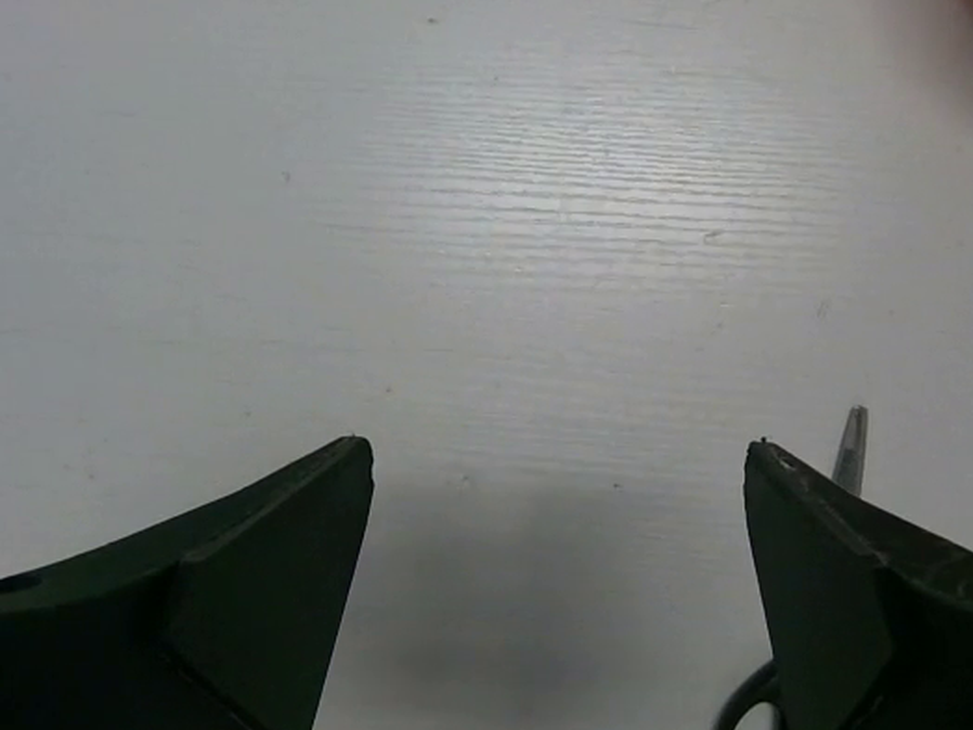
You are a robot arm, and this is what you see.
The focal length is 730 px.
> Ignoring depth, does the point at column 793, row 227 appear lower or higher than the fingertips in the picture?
higher
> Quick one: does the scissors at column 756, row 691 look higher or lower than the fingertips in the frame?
lower
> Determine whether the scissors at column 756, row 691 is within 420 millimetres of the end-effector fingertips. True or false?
true
